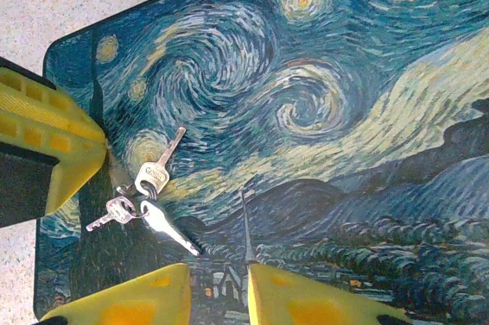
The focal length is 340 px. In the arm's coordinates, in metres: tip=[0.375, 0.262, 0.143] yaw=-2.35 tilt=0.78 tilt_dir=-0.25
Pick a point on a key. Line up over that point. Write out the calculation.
Key: pixel (152, 172)
Spot straight below the gripper: (271, 261)
Error right in the picture ≈ -0.059 m
Error up in the picture ≈ 0.040 m
Picture right, in the arm's axes = (cos(yaw), sin(yaw)) = (cos(-2.35), sin(-2.35)) = (-0.703, -0.711)
Picture up, in the arm's axes = (-sin(yaw), cos(yaw)) = (0.711, -0.703)
Move = error right · picture right + error up · picture up = -0.059 · (-0.703, -0.711) + 0.040 · (0.711, -0.703) = (0.070, 0.014) m
Goal = tip + move = (0.375, 0.262) + (0.070, 0.014) = (0.445, 0.276) m
Length of the move = √(0.070² + 0.014²) = 0.071 m
Lined up to begin with (within 0.02 m)? 0.071 ≥ 0.02, so no
